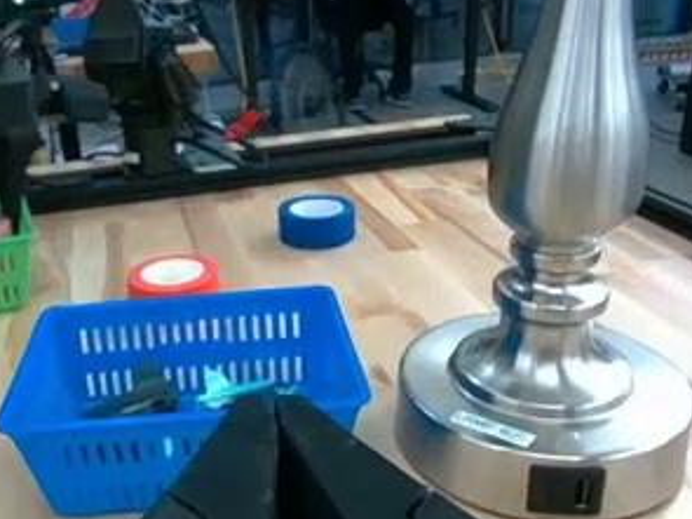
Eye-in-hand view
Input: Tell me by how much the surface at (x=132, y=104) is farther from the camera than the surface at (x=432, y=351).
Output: 0.32 m.
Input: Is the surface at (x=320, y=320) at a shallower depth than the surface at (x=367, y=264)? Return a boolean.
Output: True
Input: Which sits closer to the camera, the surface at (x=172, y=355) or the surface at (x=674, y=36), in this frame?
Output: The surface at (x=172, y=355).
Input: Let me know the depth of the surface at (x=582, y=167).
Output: 0.31 m.
